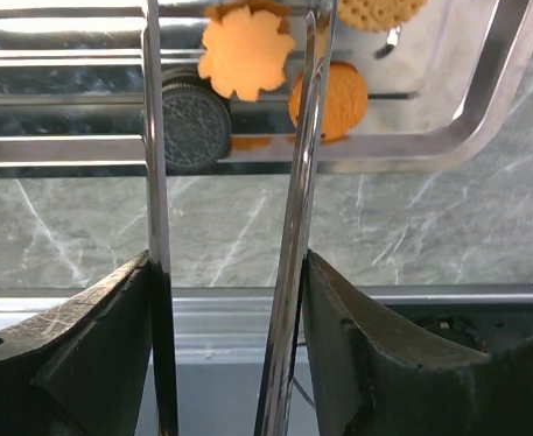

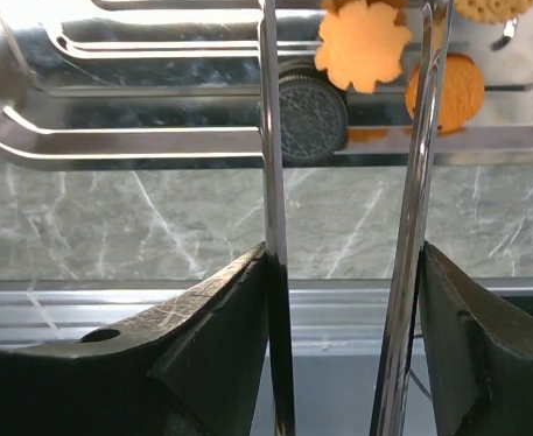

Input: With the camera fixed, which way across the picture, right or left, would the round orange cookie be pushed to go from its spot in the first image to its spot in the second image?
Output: right
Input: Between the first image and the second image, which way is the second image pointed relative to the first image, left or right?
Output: left
